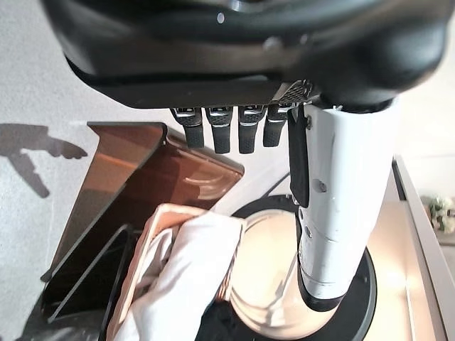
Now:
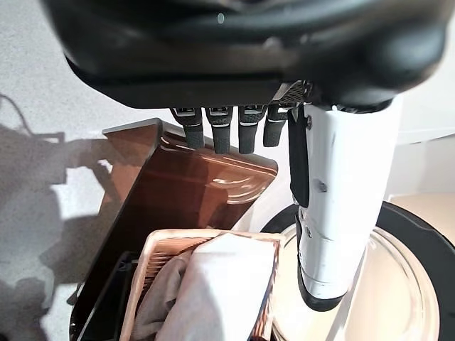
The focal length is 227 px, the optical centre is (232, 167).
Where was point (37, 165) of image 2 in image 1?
[23, 148]
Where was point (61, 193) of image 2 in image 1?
[43, 176]
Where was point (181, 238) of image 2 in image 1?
[177, 213]
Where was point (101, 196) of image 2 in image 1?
[80, 183]
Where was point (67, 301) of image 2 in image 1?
[41, 278]
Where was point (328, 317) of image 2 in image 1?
[271, 285]
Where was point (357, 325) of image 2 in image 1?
[291, 288]
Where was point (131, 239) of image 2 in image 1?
[118, 220]
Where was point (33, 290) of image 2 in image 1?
[9, 265]
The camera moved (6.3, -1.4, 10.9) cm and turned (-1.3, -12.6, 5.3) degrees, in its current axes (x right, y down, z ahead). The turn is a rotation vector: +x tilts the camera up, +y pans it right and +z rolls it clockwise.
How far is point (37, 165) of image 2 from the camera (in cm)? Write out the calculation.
Same point in image 1: (23, 148)
Lens distortion: small
Corrected for the turn = (23, 148) rotated by (1.3, 12.6, -5.3) degrees = (100, 160)
Parallax in x = 100 - 37 = 63 px
Pixels from centre = 100 - 232 = -132 px
Depth = (focal length · move right - pixels from centre · move ahead) / parallax = (227 · 6.3 - (-132) · 10.9) / 63 = (1430.1 - (-1438.8)) / 63 = 2868.9 / 63 = 45.5 cm
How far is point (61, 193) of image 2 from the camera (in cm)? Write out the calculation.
Same point in image 1: (43, 176)
Lens distortion: small
Corrected for the turn = (43, 176) rotated by (1.3, 12.6, -5.3) degrees = (117, 183)
Parallax in x = 117 - 61 = 56 px
Pixels from centre = 117 - 232 = -115 px
Depth = (focal length · move right - pixels from centre · move ahead) / parallax = (227 · 6.3 - (-115) · 10.9) / 56 = (1430.1 - (-1253.5)) / 56 = 2683.6 / 56 = 47.9 cm
